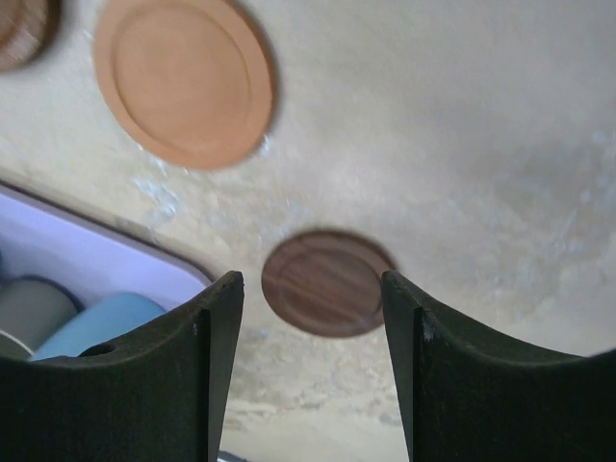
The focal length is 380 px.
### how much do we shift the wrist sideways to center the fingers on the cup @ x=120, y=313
Left: 13.3 cm.

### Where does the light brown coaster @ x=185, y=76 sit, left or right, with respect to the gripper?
Left.

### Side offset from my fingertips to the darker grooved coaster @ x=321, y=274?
Right: 0.6 cm.

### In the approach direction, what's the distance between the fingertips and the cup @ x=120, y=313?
4.0 cm.

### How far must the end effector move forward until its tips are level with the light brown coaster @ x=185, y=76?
9.2 cm.

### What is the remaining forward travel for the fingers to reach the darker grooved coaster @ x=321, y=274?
4.9 cm.

